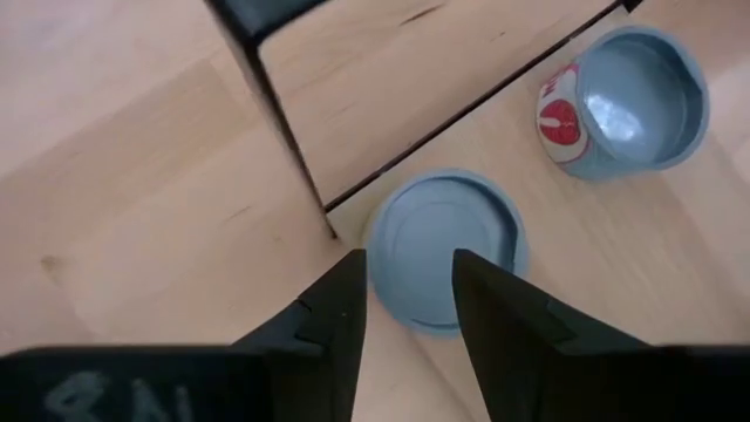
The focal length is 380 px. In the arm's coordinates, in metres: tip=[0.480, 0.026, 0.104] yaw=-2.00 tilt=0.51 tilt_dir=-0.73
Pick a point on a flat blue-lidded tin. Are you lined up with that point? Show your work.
Flat blue-lidded tin: at (444, 247)
Spot straight below the gripper: (392, 272)
Error right in the image ≈ 0.019 m
Error up in the image ≈ 0.009 m
Image right, in the arm's axes = (cos(yaw), sin(yaw)) = (cos(-2.00), sin(-2.00)) = (-0.416, -0.909)
Image up, in the arm's axes = (-sin(yaw), cos(yaw)) = (0.909, -0.416)
Move = error right × image right + error up × image up = 0.019 × (-0.416, -0.909) + 0.009 × (0.909, -0.416) = (0.000, -0.021) m
Goal = tip + move = (0.480, 0.026) + (0.000, -0.021) = (0.480, 0.005) m
Length of the move = √(0.000² + (-0.021)²) = 0.021 m
Lined up (within 0.02 m)? 0.021 ≥ 0.02, so no
